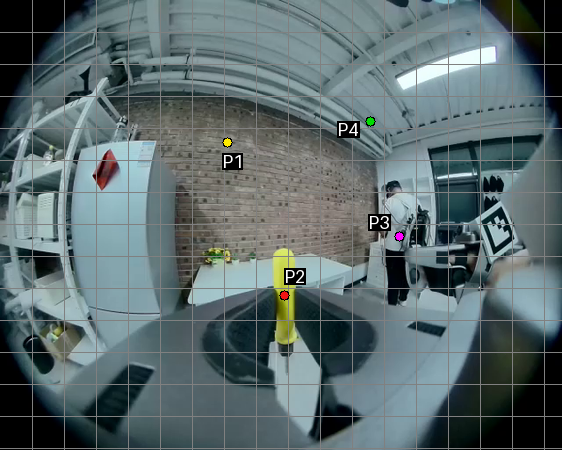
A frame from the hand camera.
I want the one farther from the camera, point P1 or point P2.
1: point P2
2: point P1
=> 2
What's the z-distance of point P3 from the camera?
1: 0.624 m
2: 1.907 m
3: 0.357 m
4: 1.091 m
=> 4
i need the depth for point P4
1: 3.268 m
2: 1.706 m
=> 2
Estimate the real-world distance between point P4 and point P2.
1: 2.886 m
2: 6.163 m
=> 1
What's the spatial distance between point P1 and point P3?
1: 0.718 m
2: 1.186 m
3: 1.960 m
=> 3
